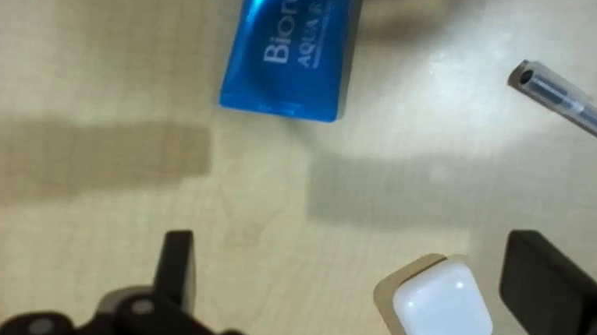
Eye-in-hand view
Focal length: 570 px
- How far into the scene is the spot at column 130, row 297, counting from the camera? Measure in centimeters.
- 11.2 cm, roughly.
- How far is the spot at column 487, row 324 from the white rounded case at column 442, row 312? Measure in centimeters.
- approx 2.7 cm
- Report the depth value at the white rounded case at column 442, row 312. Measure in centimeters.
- Its depth is about 30.0 cm.
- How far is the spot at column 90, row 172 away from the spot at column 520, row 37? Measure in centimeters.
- roughly 21.4 cm
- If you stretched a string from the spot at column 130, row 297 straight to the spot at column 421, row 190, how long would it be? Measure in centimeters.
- Around 21.0 cm.
